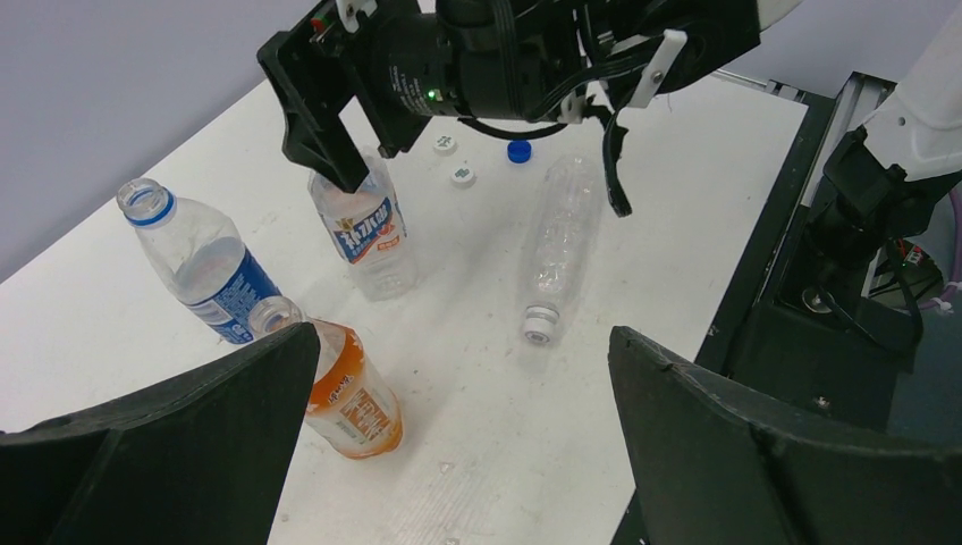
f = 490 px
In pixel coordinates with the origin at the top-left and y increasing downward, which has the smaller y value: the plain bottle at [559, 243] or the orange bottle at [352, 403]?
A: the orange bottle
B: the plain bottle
B
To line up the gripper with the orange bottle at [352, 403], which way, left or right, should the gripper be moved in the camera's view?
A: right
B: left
B
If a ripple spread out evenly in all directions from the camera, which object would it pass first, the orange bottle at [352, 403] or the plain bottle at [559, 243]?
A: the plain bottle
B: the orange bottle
B
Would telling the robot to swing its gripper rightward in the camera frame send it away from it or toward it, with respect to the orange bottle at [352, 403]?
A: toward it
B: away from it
B
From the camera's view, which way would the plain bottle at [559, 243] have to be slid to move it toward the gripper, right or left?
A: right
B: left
B
